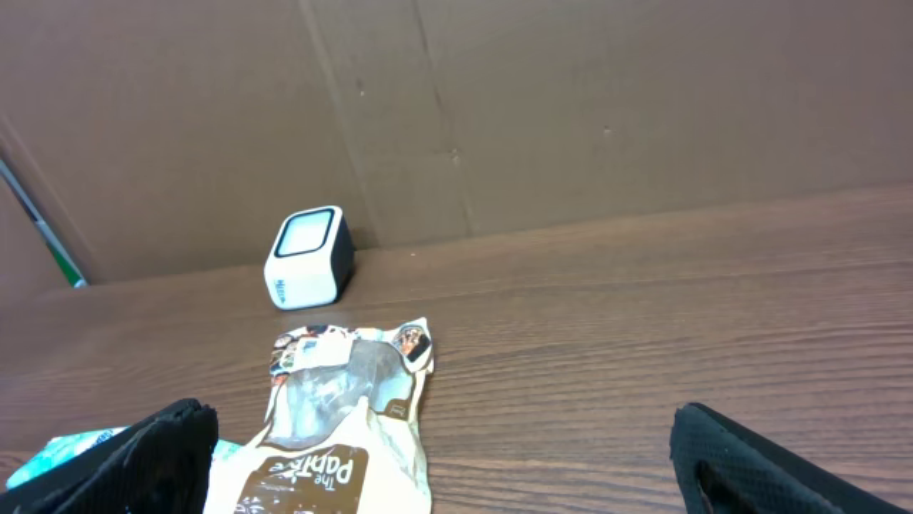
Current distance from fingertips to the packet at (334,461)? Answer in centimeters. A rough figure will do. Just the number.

23

